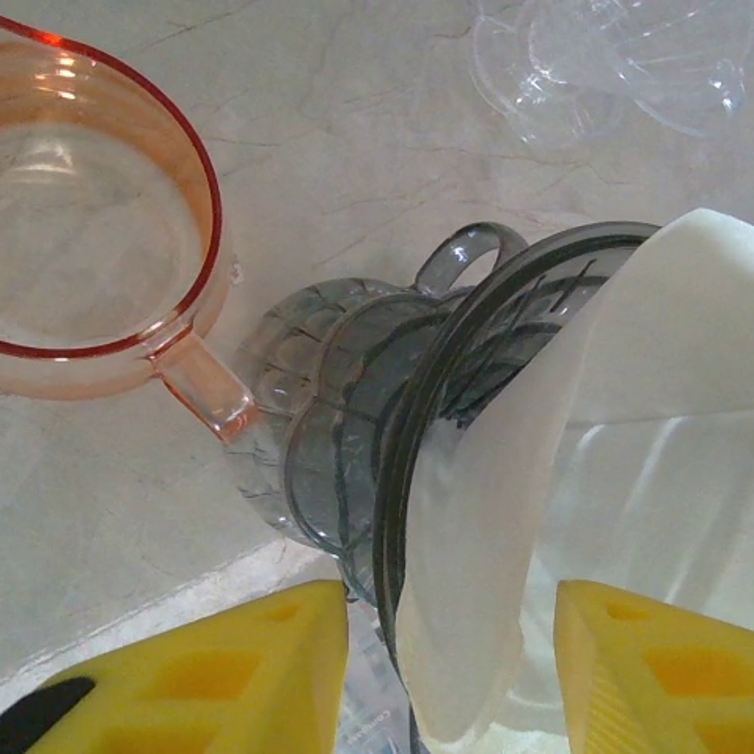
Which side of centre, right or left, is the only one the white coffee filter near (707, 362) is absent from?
left

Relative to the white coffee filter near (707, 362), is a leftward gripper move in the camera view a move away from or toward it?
away from

